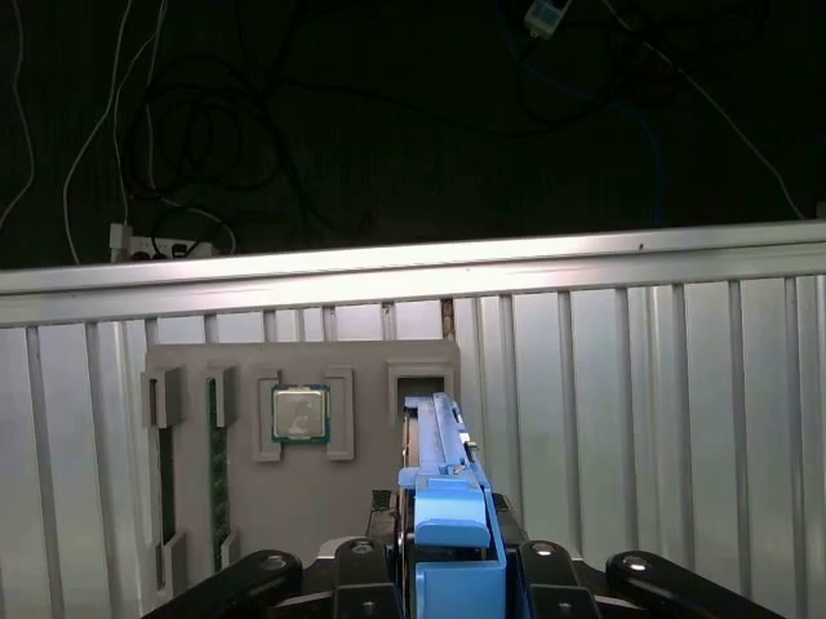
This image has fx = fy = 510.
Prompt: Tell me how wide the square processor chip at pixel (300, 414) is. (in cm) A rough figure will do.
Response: 4

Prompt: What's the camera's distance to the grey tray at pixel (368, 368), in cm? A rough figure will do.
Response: 34

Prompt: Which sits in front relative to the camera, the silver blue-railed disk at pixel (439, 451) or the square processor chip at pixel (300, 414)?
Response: silver blue-railed disk

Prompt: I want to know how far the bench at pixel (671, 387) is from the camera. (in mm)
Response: 351

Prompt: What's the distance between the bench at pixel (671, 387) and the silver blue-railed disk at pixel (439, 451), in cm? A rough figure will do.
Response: 25

